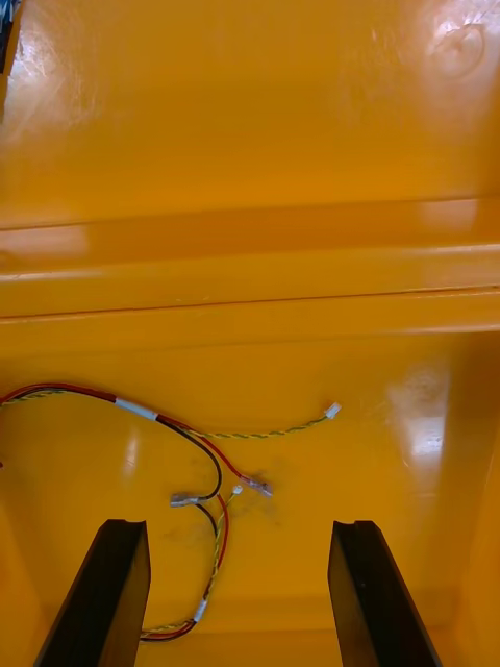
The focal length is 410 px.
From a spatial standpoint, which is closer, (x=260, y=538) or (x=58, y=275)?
(x=58, y=275)

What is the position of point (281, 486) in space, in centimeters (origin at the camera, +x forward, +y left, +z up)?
(24.6, -2.4, -9.2)

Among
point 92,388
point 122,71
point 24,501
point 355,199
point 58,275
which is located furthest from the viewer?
point 24,501

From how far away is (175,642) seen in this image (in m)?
0.305

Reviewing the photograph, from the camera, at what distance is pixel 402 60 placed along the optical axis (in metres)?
0.159

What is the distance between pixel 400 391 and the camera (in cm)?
22.0

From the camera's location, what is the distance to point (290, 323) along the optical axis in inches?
5.27

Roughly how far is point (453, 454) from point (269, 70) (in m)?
0.221

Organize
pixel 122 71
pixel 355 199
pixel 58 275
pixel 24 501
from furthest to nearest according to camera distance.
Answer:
pixel 24 501
pixel 355 199
pixel 122 71
pixel 58 275

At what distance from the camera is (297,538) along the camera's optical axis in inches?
10.39

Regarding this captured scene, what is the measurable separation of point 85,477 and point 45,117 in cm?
19.0

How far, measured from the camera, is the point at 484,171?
0.576ft

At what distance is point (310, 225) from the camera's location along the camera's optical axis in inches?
6.22

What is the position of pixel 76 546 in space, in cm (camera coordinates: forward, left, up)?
(26.7, 10.8, -14.0)

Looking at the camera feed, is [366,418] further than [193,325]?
Yes

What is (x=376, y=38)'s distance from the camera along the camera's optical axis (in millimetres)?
156

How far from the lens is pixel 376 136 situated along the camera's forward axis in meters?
0.170

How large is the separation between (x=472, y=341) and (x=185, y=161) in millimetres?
164

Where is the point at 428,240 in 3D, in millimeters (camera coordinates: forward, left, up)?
(129, -59, 29)

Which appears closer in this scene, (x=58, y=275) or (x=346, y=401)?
(x=58, y=275)

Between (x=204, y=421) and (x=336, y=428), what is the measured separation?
2.90 inches

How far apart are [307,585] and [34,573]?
0.188m

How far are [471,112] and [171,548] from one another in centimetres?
28.9
